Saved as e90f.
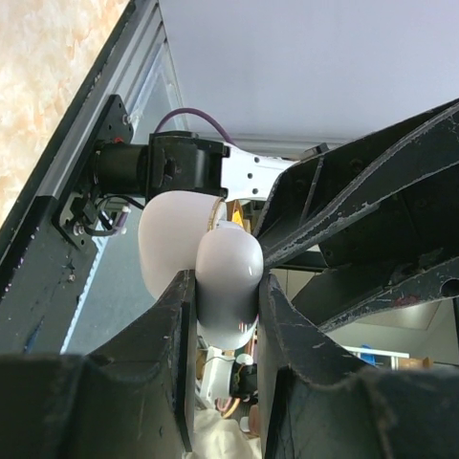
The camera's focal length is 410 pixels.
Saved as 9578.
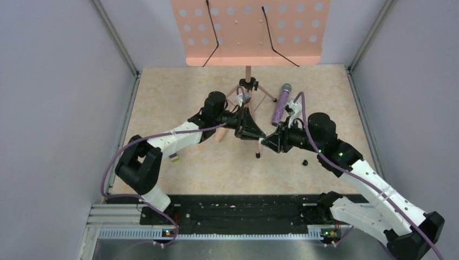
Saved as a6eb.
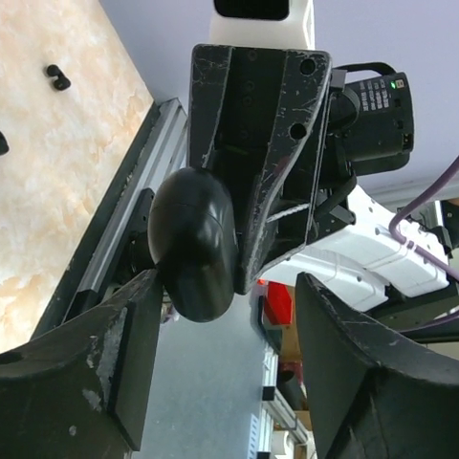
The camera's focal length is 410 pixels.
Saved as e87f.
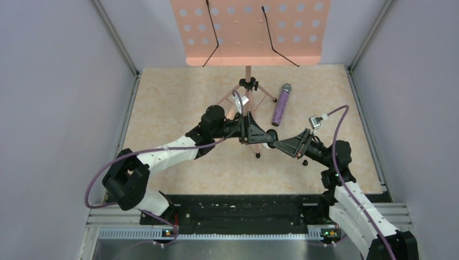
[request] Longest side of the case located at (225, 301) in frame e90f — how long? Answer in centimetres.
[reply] Around 4.2cm.
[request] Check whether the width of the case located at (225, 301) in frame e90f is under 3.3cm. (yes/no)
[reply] Yes.
